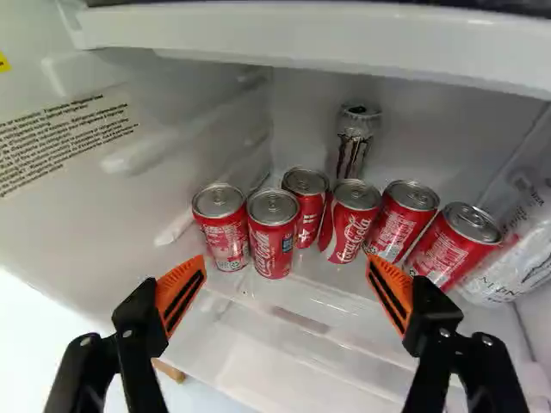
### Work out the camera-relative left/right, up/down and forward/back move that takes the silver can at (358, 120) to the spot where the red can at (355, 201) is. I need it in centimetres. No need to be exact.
left: 2 cm; down: 11 cm; back: 4 cm

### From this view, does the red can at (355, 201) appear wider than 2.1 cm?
yes

